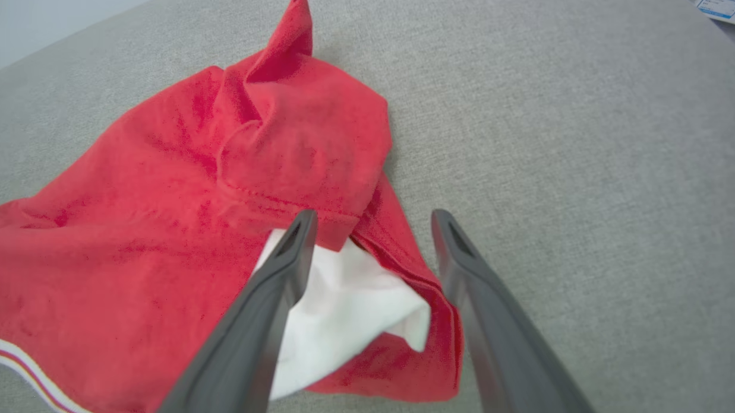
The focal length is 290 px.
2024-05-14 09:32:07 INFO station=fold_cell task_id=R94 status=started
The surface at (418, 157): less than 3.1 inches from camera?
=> No.
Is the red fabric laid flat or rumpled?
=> Rumpled and partly folded over
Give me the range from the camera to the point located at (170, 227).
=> The point located at (170, 227) sits 6.5 inches from the camera.
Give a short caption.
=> Gripper over crumpled fabric
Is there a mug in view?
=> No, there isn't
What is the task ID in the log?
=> The task ID is R94.
